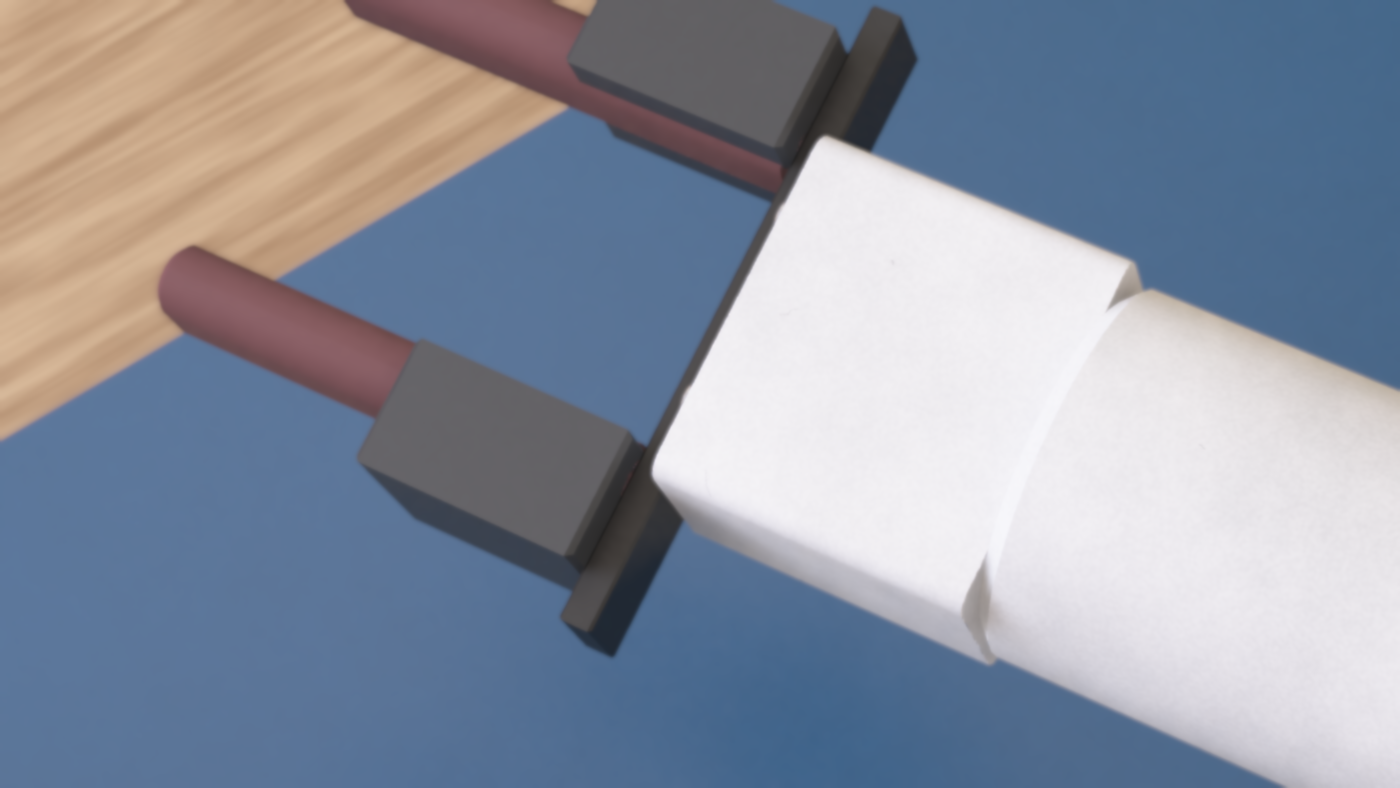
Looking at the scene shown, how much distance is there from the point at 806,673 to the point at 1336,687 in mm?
214

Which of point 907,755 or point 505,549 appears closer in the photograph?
point 505,549

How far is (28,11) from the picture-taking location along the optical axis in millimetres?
1888

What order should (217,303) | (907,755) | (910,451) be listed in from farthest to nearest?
(907,755), (217,303), (910,451)

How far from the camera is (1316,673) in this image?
1.986 feet

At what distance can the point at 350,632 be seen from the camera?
813mm

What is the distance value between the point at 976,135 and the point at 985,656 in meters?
0.22

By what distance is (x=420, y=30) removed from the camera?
2.271ft

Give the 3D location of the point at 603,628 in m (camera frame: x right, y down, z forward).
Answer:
(-0.016, 0.038, 0.653)

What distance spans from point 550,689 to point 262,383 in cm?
9.2

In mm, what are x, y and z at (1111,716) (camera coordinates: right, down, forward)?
(81, 64, 799)

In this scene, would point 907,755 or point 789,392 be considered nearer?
point 789,392

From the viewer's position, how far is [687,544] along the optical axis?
0.82 metres

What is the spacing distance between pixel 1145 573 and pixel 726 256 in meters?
0.25

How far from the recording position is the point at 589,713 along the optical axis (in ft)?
2.64

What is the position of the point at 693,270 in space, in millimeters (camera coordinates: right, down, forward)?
(-1, -26, 844)

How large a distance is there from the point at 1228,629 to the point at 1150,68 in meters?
0.27

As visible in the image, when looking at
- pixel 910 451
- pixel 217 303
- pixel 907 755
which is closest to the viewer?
pixel 910 451

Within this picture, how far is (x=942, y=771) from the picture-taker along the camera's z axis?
79.5cm

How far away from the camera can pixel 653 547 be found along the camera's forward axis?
660mm

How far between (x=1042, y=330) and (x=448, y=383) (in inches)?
3.83

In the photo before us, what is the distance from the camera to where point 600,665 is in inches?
31.80
